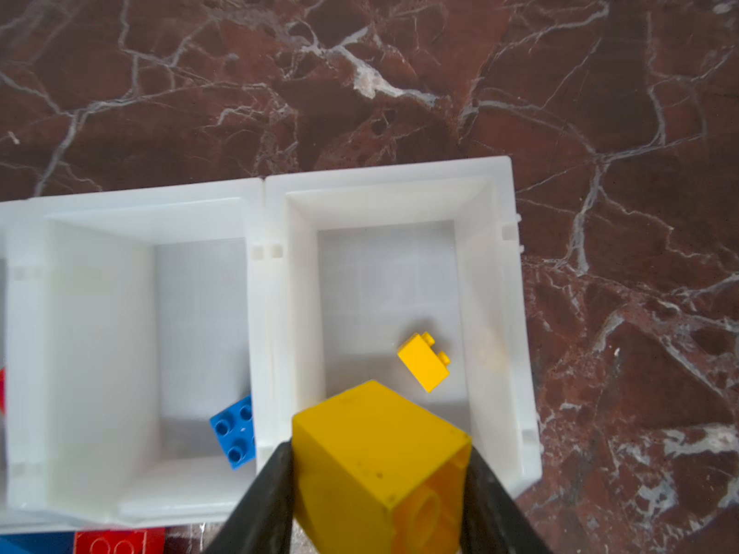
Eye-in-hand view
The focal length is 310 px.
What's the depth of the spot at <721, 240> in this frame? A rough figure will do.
~22 centimetres

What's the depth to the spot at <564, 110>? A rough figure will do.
~23 centimetres

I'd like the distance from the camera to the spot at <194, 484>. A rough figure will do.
~19 centimetres

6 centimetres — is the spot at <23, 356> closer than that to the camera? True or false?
false

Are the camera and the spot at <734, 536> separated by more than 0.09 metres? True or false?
true

